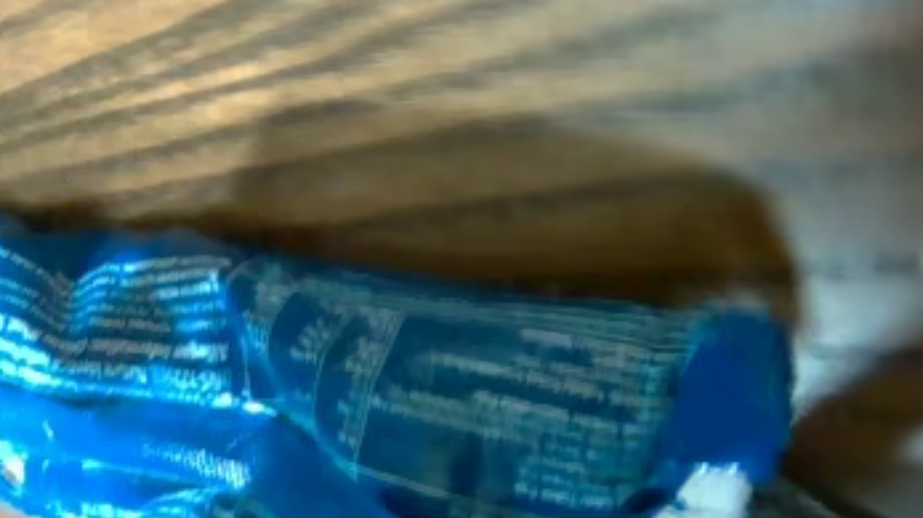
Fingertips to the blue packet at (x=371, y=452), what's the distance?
8 millimeters

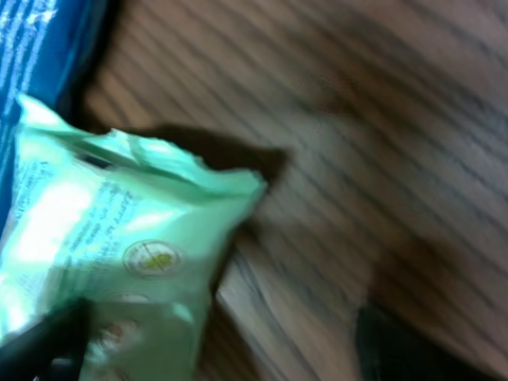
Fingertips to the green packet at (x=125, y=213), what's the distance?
38 millimeters

